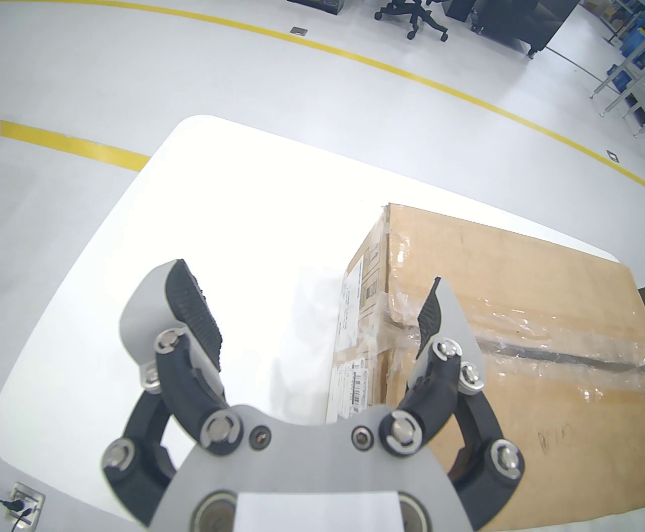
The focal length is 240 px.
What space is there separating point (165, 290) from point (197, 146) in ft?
1.43

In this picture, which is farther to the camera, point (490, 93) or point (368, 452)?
point (490, 93)

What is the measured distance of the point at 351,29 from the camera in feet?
6.11

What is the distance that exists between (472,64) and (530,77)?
2.370ft

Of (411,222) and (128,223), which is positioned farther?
(128,223)

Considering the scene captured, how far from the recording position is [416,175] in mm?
1341

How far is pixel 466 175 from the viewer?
4.633ft

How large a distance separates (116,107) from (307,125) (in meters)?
1.01

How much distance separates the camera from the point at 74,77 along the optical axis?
1.21 m

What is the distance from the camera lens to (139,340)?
0.264 ft

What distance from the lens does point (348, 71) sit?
1615mm

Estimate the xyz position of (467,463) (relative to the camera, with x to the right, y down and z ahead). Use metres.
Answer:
(0.045, 0.058, 0.067)

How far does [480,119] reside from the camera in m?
1.67

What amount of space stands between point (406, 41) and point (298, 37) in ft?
3.19

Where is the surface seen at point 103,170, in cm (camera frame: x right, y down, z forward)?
(-94.2, -43.4, 102.0)

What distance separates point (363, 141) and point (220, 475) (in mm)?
1558

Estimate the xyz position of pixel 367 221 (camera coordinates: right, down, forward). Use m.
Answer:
(0.092, -0.079, 0.414)

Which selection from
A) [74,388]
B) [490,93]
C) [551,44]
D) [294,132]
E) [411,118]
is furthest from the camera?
[551,44]

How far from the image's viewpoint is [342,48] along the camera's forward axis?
5.647 feet

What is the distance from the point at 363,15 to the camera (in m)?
2.00

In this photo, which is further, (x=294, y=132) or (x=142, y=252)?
(x=294, y=132)

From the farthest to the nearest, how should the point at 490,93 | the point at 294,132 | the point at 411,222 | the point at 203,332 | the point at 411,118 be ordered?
the point at 490,93 > the point at 411,118 > the point at 294,132 > the point at 411,222 > the point at 203,332

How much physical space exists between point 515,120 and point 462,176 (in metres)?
1.01
